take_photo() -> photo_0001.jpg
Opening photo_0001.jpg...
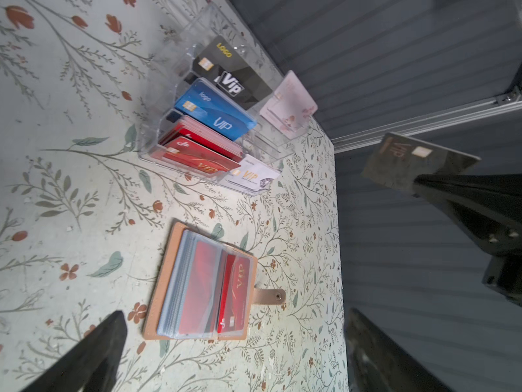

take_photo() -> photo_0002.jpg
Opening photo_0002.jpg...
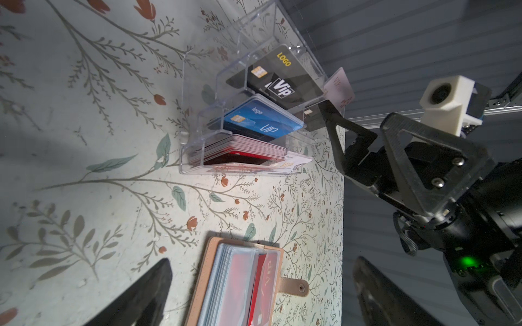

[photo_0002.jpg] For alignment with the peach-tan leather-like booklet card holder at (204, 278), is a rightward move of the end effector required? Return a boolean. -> False
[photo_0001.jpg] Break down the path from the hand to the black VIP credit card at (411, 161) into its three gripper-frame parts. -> Right 0.144 meters / up 0.033 meters / forward 0.105 meters.
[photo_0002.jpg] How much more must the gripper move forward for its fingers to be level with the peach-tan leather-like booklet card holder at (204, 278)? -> Around 0.049 meters.
